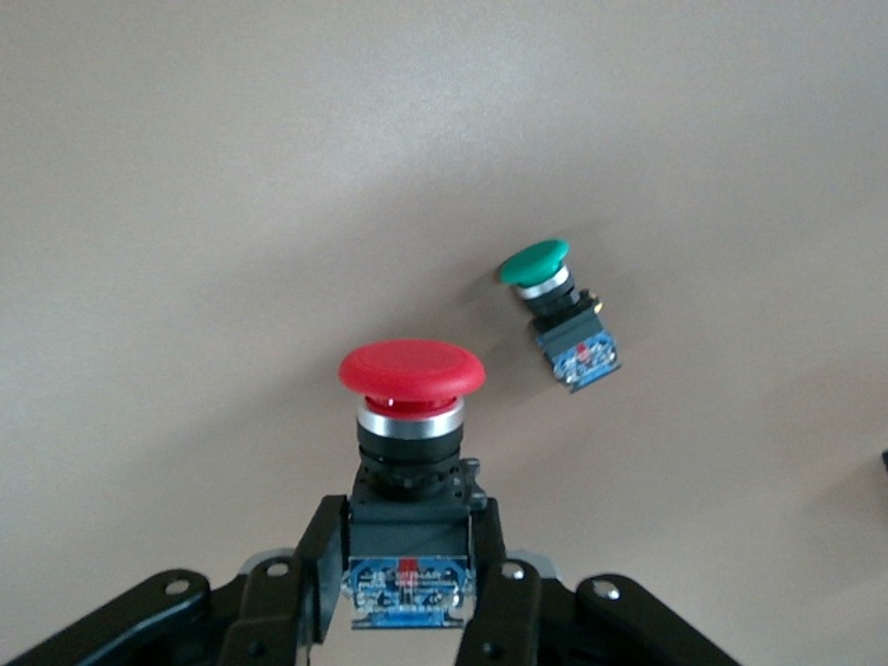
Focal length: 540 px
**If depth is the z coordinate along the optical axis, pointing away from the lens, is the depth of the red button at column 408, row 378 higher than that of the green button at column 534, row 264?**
No.

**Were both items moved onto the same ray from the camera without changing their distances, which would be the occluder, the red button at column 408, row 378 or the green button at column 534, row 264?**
The red button.

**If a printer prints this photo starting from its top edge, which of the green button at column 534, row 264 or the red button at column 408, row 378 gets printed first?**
The green button.

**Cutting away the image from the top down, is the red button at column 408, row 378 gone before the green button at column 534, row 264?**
No.

